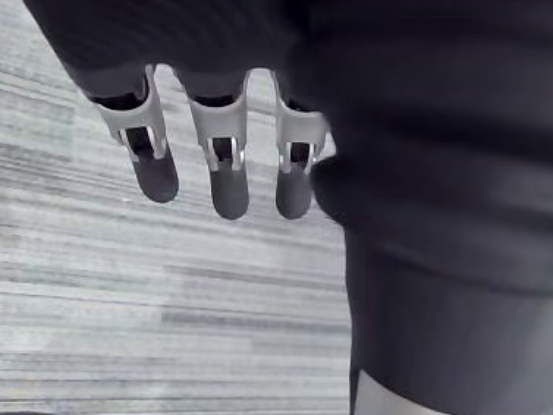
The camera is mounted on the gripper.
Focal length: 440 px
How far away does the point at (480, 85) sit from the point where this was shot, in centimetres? Approximately 4.7 centimetres.
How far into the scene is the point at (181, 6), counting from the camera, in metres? I'd estimate 0.078 metres.
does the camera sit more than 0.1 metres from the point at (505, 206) No.
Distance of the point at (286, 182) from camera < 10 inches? Yes.
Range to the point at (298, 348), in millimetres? 671 millimetres, roughly.
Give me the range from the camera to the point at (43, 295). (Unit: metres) 0.574 metres.
